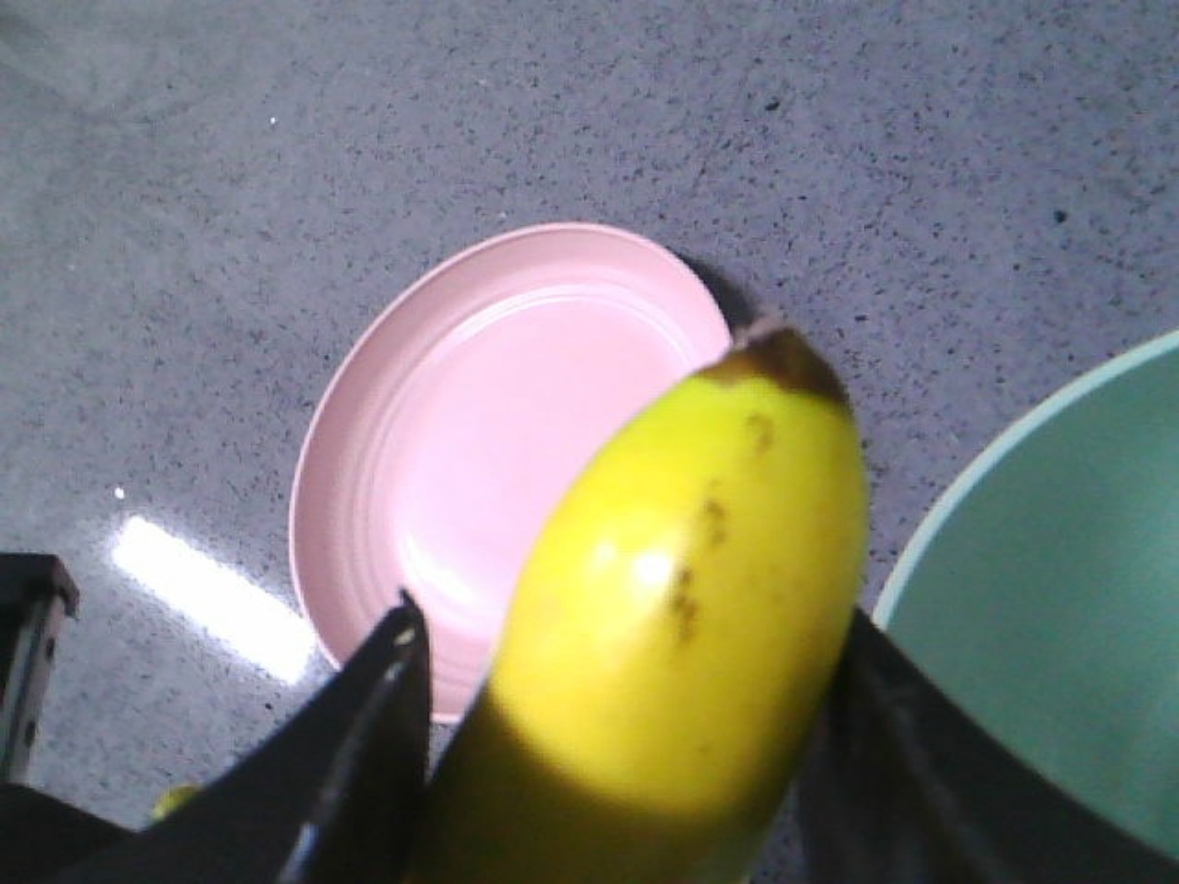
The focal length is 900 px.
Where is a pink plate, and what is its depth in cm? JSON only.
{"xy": [476, 396], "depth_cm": 38.7}
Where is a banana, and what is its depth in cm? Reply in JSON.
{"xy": [623, 746], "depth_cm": 8.5}
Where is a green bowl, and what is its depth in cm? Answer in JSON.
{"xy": [1028, 597], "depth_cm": 20.2}
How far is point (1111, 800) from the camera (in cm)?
21.3
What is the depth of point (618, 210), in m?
0.401
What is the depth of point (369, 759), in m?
0.080
